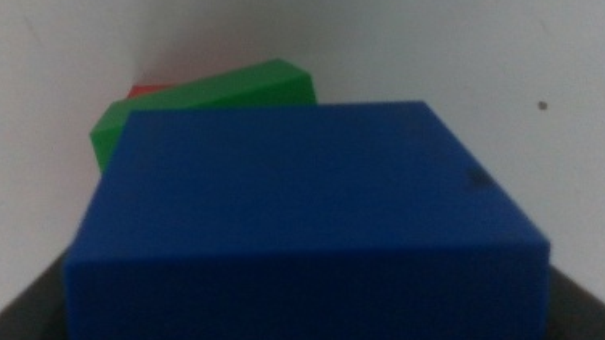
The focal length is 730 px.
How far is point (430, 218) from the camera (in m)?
0.099
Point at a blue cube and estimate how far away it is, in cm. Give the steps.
Location: (304, 242)
Opposite edges: (74, 240), (542, 236)
Apparent size = √((542 - 74)² + (240 - 236)²) = 468 px
Physical size ≈ 6.1 cm
Depth = focal length · physical size / apparent size = 730 · 6.1 / 468 = 9.5 cm
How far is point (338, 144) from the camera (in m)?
0.135
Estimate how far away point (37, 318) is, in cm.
8.8
